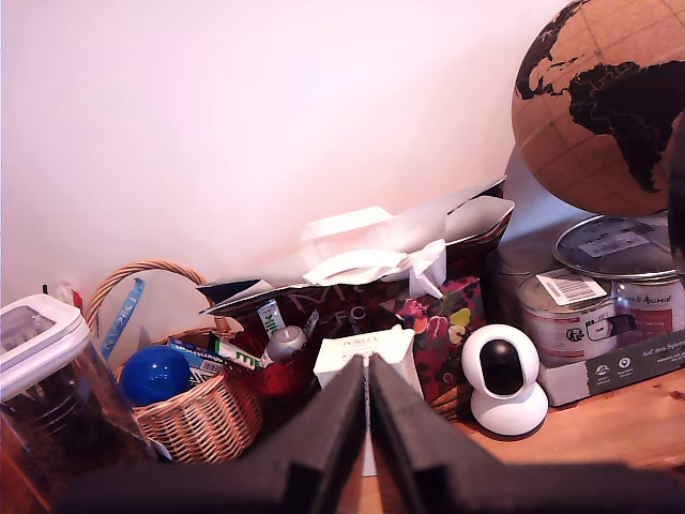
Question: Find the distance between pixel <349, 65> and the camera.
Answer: approx. 52.6cm

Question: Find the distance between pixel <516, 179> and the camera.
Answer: approx. 58.5cm

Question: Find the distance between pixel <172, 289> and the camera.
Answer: approx. 63.7cm

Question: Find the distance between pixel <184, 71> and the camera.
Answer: approx. 52.5cm

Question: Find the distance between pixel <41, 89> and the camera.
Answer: approx. 53.0cm

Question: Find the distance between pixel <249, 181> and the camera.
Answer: approx. 57.8cm

